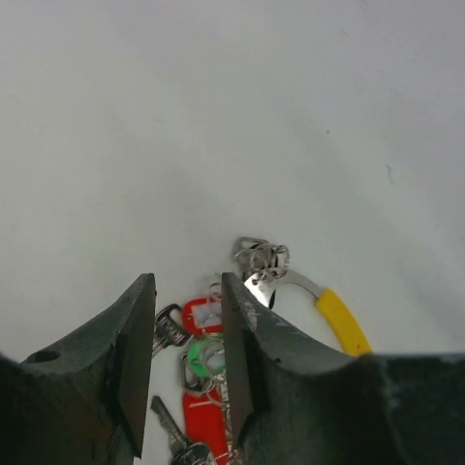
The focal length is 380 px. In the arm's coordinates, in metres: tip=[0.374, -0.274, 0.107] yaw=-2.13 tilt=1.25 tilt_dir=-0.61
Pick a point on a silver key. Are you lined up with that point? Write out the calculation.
Silver key: pixel (169, 331)
Going straight down, the gripper lands at: (168, 315)
Gap right in the image ~ 0.001 m
Gap up in the image ~ -0.009 m
Image right, in the arm's axes = (cos(yaw), sin(yaw)) = (cos(-2.13), sin(-2.13)) = (-0.531, -0.848)
Image up, in the arm's axes = (-sin(yaw), cos(yaw)) = (0.848, -0.531)
Move = gap right * image right + gap up * image up = 0.001 * (-0.531, -0.848) + (-0.009) * (0.848, -0.531) = (-0.008, 0.004) m
New position = tip + move = (0.374, -0.274) + (-0.008, 0.004) = (0.366, -0.270) m
Length of the move = sqrt((-0.008)**2 + 0.004**2) = 0.009 m
Lined up (within 0.02 m)? 0.009 < 0.02, so yes
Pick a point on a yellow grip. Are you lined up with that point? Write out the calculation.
Yellow grip: pixel (347, 329)
Going straight down, the gripper lands at: (168, 315)
Gap right in the image ~ 0.117 m
Gap up in the image ~ -0.007 m
Image right, in the arm's axes = (cos(yaw), sin(yaw)) = (cos(-2.13), sin(-2.13)) = (-0.531, -0.848)
Image up, in the arm's axes = (-sin(yaw), cos(yaw)) = (0.848, -0.531)
Move = gap right * image right + gap up * image up = 0.117 * (-0.531, -0.848) + (-0.007) * (0.848, -0.531) = (-0.068, -0.095) m
New position = tip + move = (0.374, -0.274) + (-0.068, -0.095) = (0.306, -0.369) m
Length of the move = sqrt((-0.068)**2 + (-0.095)**2) = 0.117 m
Lined up (within 0.02 m)? 0.117 >= 0.02, so no
